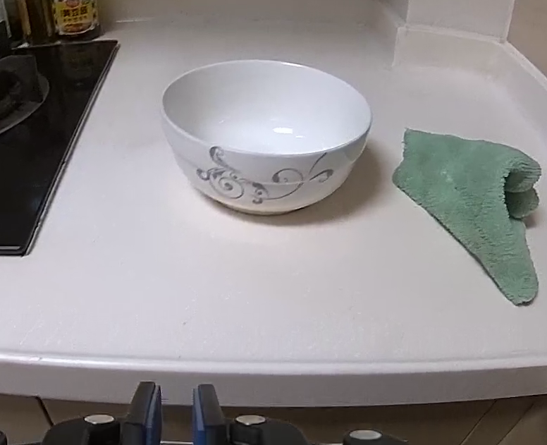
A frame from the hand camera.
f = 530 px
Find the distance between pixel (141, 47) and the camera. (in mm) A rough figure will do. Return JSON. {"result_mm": 642}
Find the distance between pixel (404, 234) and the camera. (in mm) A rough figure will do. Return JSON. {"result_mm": 392}
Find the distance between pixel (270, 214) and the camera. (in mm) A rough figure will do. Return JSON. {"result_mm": 394}
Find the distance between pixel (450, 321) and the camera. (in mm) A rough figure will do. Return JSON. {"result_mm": 330}
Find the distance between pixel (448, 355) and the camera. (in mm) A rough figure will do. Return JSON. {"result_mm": 309}
